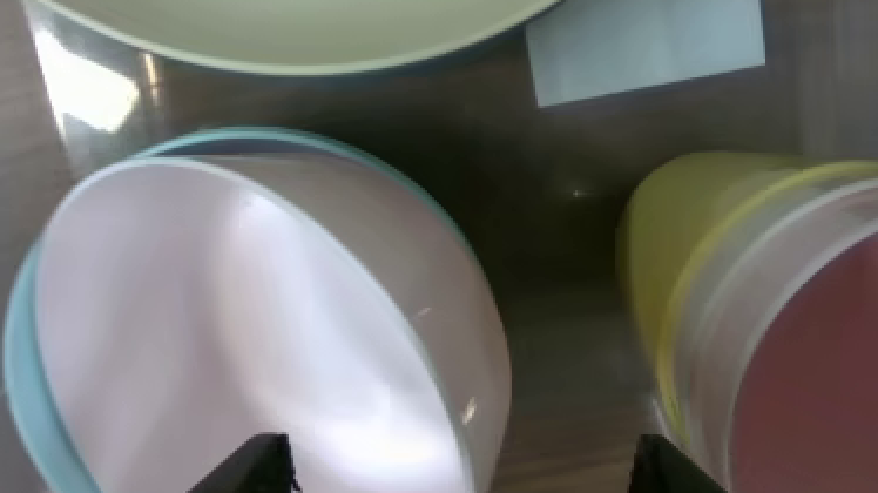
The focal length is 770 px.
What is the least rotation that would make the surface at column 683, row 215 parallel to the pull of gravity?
8 degrees
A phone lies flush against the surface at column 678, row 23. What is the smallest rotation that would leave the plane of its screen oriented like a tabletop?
2 degrees
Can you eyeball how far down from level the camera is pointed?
74 degrees
